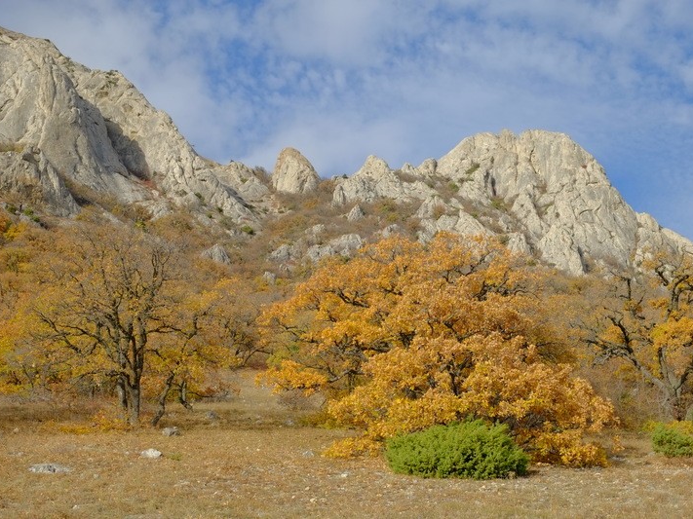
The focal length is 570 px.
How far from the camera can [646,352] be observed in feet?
105

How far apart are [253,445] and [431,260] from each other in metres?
10.3

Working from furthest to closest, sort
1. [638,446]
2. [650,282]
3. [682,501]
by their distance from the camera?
[650,282] → [638,446] → [682,501]

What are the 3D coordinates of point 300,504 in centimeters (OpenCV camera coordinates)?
(-97, 525, 1212)

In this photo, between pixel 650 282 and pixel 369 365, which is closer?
pixel 369 365

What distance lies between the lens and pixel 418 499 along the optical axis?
41.1ft

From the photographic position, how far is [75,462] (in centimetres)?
1686

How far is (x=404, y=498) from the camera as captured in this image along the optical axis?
12672 millimetres

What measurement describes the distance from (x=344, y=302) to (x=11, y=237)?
70.5 metres

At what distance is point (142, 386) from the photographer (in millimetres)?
28406

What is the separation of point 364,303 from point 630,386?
20.7 m

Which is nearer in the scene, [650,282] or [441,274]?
[441,274]

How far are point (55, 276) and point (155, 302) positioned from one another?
695cm

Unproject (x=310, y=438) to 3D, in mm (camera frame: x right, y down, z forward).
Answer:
(-1560, 7794, 24659)

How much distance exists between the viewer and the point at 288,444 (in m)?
22.8

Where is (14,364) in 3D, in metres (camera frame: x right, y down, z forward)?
(-17.91, 5.68, 31.04)

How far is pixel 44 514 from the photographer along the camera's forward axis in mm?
10931

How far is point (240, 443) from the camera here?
2260 cm

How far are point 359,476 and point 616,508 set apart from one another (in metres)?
6.90

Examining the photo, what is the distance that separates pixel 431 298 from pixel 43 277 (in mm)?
39796

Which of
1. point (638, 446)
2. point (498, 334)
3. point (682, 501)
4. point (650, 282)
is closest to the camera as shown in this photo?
point (682, 501)

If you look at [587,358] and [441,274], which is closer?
[441,274]

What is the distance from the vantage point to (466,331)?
66.4ft
